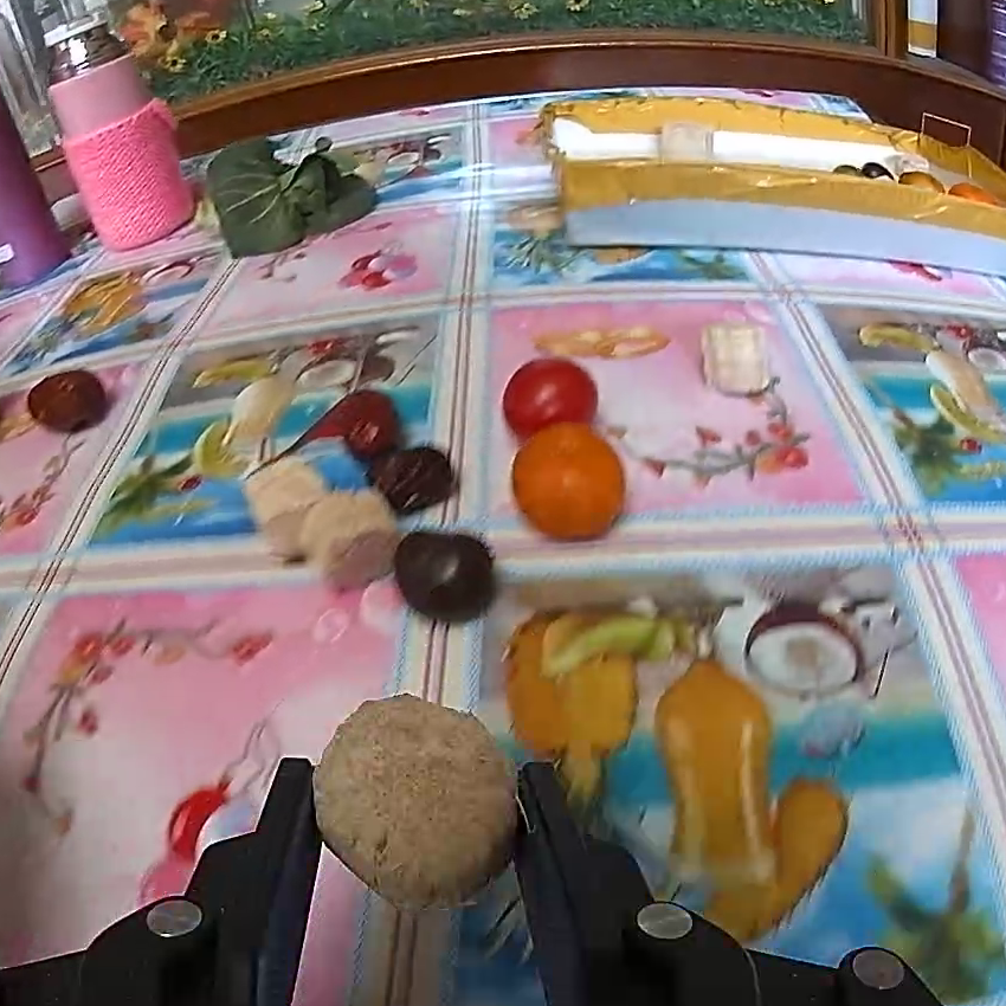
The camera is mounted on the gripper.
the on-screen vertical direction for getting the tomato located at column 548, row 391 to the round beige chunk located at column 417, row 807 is down
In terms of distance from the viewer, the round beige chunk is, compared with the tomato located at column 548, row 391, closer.
